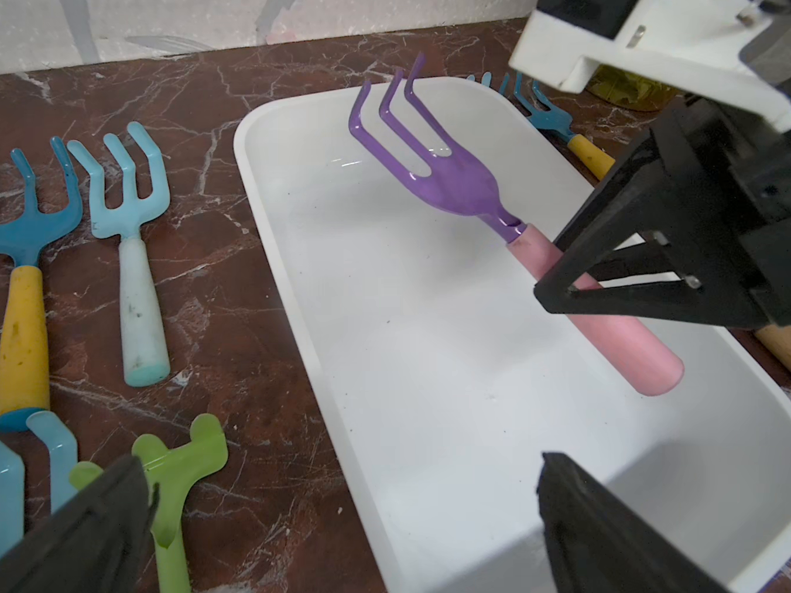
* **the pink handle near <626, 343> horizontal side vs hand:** right
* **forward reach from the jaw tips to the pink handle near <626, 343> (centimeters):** 9.8
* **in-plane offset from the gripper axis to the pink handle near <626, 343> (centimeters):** right: 14.6 and down: 4.2
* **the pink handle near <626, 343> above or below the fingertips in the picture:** above
